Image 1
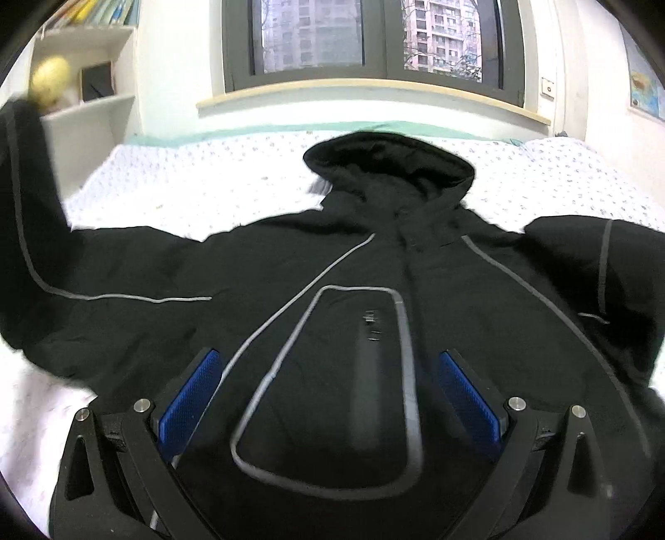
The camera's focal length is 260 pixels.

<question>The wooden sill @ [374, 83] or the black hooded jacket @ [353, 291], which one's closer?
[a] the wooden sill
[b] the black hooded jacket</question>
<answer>b</answer>
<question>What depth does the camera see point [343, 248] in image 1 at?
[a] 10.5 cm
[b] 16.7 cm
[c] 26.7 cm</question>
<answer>c</answer>
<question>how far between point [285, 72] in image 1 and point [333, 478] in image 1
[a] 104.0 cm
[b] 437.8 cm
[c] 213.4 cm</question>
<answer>a</answer>
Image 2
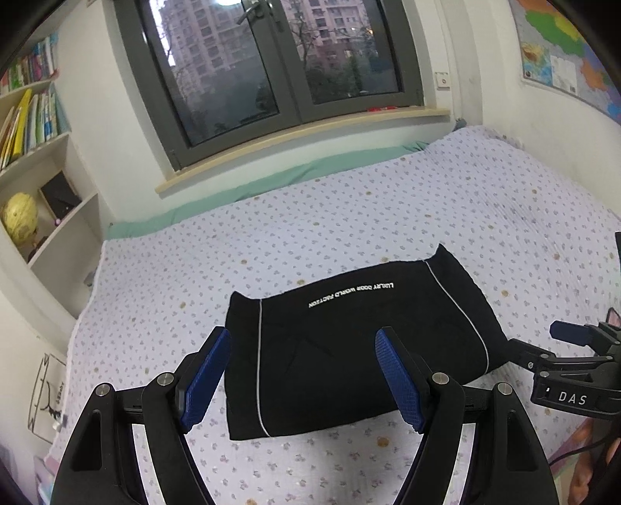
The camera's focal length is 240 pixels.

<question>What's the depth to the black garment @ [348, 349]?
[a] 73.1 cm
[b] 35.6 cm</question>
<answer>b</answer>
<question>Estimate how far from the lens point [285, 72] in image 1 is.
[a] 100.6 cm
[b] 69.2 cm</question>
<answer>b</answer>
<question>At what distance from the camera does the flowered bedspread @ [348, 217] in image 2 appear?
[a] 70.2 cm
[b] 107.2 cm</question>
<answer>a</answer>
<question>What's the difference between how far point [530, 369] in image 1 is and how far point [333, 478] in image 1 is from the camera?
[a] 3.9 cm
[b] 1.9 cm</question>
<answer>a</answer>
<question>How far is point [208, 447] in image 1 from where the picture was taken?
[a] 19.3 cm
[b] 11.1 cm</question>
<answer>b</answer>
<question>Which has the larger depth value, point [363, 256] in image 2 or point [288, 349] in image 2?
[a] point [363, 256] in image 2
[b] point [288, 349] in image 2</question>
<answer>a</answer>
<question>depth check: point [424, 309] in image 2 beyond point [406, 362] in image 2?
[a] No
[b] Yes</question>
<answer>b</answer>
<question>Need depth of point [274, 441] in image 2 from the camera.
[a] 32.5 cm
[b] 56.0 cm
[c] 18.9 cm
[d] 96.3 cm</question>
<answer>a</answer>
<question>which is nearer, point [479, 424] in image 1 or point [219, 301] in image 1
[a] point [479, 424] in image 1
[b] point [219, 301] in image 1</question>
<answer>a</answer>
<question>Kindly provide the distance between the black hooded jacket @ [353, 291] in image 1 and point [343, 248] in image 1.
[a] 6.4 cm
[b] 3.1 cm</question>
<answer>a</answer>
